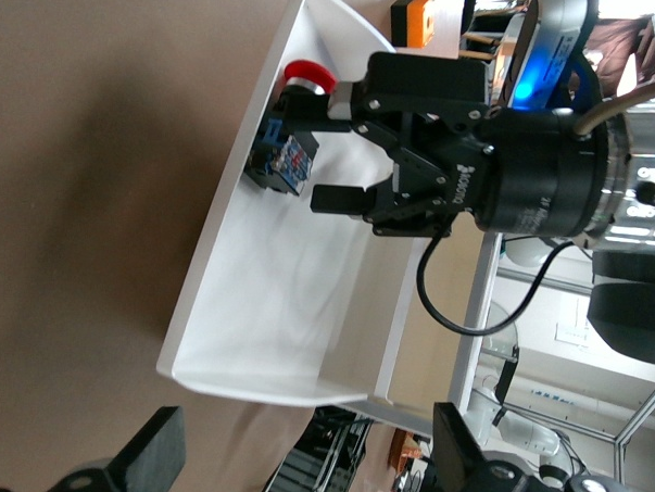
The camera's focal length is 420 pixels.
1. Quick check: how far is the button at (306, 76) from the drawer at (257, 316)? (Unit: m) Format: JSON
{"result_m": 0.168}
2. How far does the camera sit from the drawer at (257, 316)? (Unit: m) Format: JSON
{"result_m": 0.310}
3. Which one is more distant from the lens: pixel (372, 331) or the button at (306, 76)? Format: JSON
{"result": "pixel (372, 331)"}
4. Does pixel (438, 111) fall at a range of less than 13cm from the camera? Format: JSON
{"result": false}
